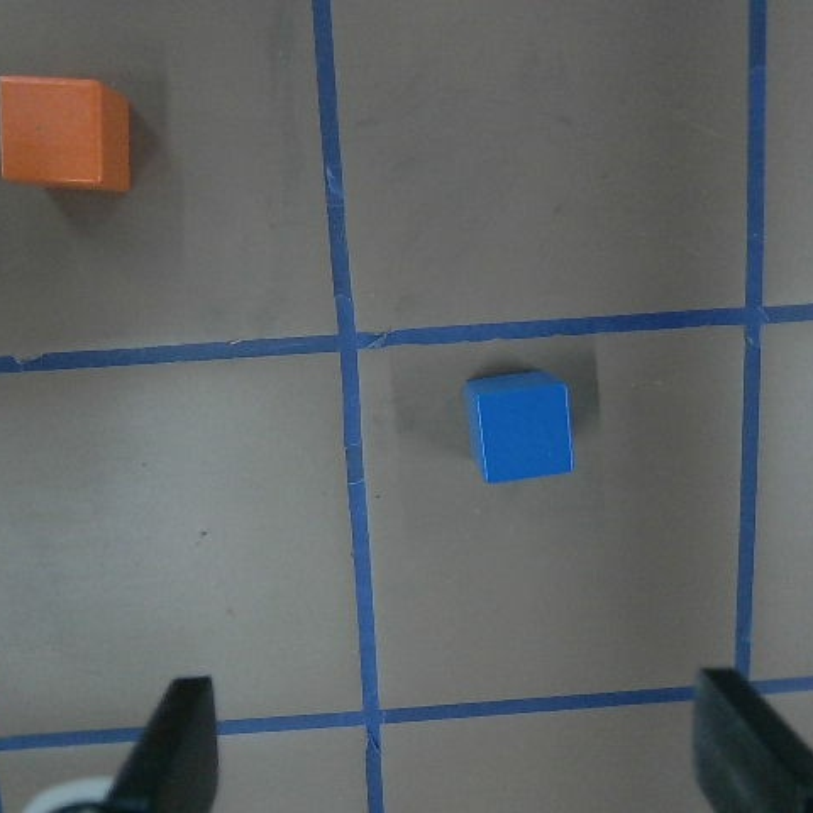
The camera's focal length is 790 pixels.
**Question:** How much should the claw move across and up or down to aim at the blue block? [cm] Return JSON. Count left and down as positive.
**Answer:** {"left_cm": -5.5, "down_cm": -2.6}

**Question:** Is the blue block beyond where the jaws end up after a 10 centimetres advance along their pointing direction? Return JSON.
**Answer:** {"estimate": true}

